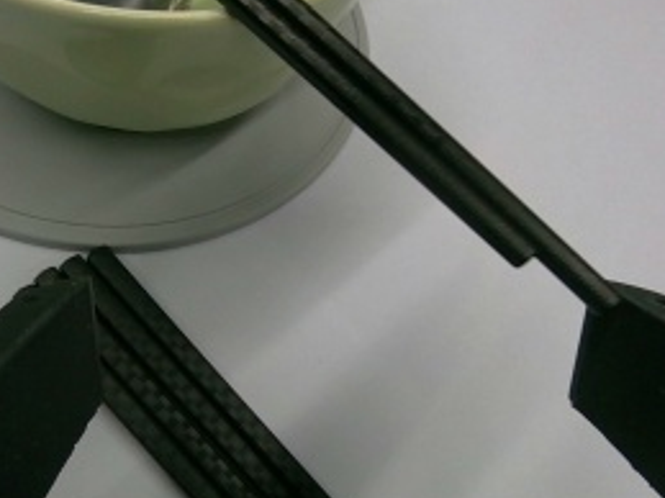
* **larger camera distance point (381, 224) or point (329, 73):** Point (381, 224).
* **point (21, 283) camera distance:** 13.3 centimetres.
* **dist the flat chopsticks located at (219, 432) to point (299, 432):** 2.1 centimetres.
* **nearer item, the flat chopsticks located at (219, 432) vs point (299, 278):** The flat chopsticks located at (219, 432).
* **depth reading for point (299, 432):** 13.7 centimetres.
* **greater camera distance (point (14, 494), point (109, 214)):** Point (109, 214).
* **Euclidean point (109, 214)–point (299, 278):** 5.4 centimetres.
